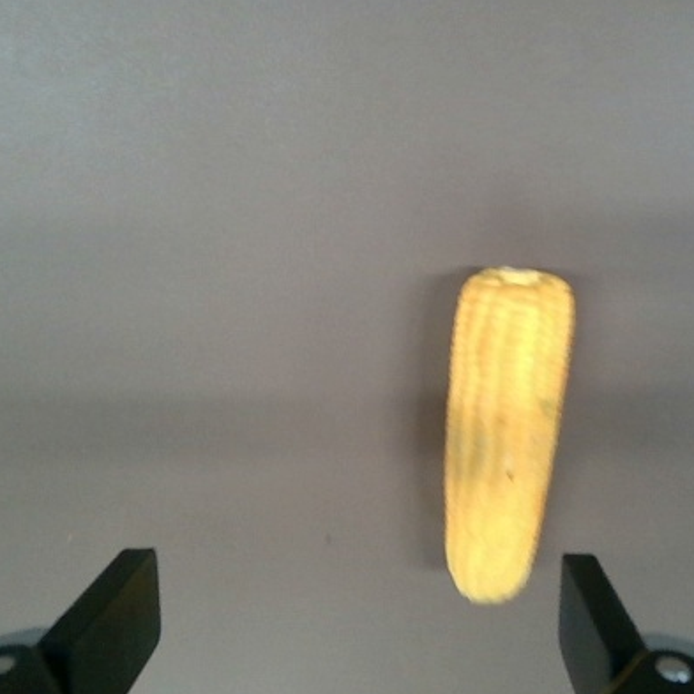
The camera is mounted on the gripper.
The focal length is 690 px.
> Work out how far the corn is from the camera's viewpoint. Give it in centimeters. Number only.
28
> In the real world, how wide is the corn, in centimeters? Number only.
5
